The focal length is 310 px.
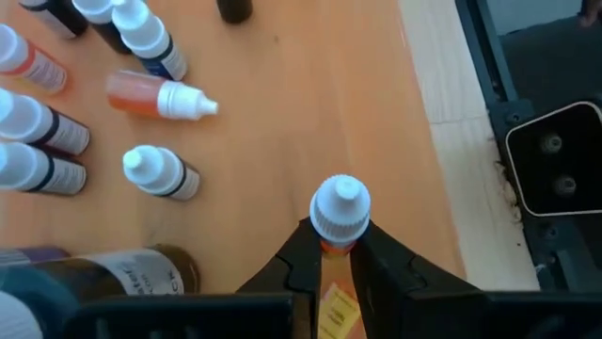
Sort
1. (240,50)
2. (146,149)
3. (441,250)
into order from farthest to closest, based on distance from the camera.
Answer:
(240,50), (441,250), (146,149)

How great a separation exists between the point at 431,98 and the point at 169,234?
0.145 metres

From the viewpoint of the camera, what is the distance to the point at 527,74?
16.2 cm

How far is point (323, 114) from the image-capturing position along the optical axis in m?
0.157

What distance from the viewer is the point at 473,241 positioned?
14.1 cm

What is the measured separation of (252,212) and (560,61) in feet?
0.599

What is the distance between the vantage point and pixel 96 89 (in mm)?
158

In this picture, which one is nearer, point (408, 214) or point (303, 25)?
point (408, 214)

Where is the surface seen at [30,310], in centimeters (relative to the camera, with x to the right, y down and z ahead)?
(-6.3, 3.2, 7.0)

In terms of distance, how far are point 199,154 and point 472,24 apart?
0.164 m

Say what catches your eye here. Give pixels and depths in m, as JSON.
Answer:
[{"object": "orange bottle", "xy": [154, 96], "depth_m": 0.142}, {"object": "white cap", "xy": [340, 212], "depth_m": 0.075}, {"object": "upright dropper", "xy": [161, 173], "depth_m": 0.114}]

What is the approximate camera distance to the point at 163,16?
16.7cm

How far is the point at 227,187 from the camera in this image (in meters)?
0.149

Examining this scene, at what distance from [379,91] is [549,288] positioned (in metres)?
0.122

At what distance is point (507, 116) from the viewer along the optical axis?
15.3 centimetres

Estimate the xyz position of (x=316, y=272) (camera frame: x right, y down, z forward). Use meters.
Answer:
(0.003, 0.023, 0.070)

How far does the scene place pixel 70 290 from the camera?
0.249 ft

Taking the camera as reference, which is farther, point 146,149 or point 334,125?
point 334,125
